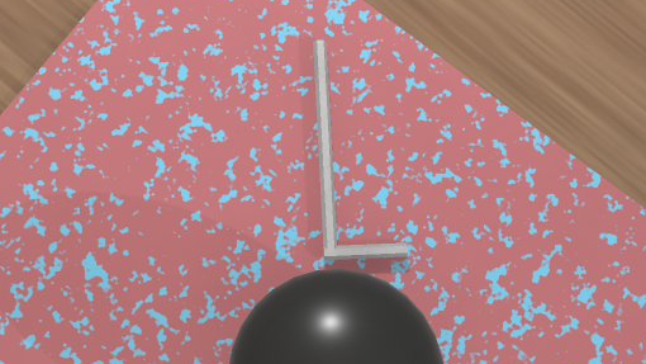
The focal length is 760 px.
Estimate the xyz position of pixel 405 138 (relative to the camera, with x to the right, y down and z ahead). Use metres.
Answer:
(0.030, -0.016, 0.284)

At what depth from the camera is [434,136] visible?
0.285 m

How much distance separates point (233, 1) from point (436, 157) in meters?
0.095

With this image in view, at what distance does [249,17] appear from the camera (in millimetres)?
286

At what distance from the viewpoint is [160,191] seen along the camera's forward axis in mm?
273

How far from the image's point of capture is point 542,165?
28.7cm

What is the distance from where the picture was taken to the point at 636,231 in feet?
0.940

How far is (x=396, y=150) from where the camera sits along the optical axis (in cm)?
28.3

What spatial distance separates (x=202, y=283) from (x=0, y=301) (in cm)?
7.0

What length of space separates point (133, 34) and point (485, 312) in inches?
6.45

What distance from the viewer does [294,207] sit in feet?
0.908

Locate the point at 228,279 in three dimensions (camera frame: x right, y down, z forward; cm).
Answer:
(-3.4, 3.5, 27.1)

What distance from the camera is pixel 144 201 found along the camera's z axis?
27.2 cm

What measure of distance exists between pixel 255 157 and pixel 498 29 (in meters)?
0.106

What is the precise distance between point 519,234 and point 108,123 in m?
0.156

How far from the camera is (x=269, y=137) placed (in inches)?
11.01

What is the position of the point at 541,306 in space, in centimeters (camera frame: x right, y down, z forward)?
(7.9, 4.5, 27.9)
